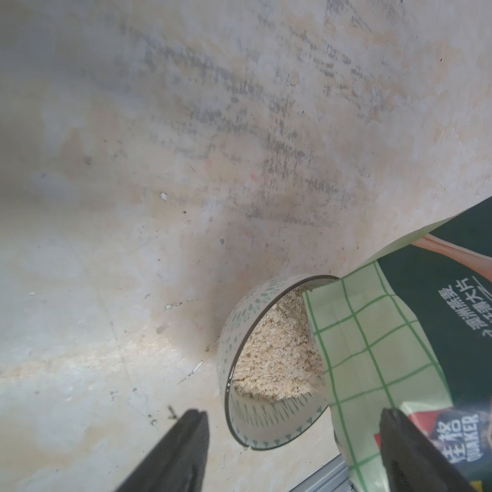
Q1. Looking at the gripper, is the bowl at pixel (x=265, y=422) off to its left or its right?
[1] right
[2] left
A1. 2

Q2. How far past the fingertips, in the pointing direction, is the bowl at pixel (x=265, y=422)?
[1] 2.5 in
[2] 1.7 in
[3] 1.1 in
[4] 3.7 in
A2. 1

